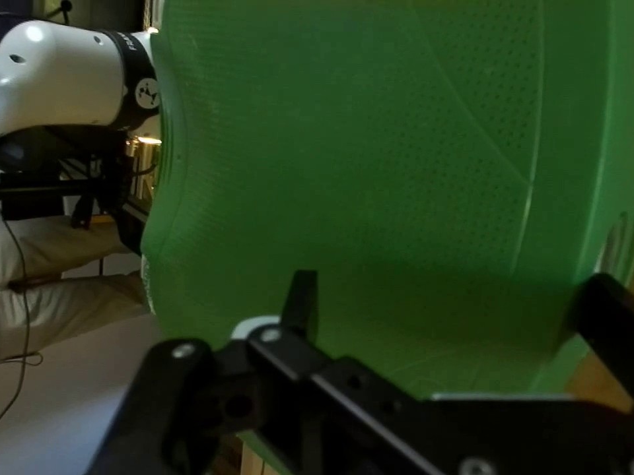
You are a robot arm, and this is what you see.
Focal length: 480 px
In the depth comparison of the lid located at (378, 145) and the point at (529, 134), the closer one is the point at (529, 134).
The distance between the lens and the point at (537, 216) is 5.6 in.
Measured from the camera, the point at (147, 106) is 24.6 in away.
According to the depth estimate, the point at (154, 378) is 4.0 in from the camera.
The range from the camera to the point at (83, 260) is 61.1 in.
